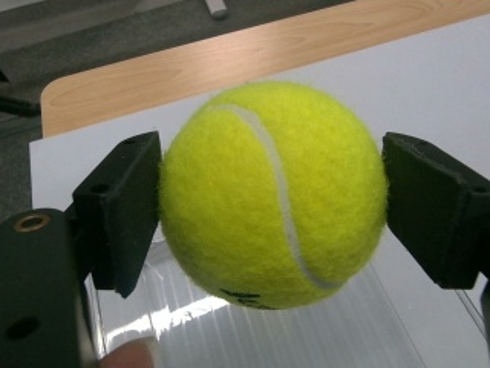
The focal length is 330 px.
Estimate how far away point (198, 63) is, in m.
0.363
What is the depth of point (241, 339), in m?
0.204
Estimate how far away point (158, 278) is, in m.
0.222
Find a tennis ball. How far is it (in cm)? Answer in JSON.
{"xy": [273, 183], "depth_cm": 6.4}
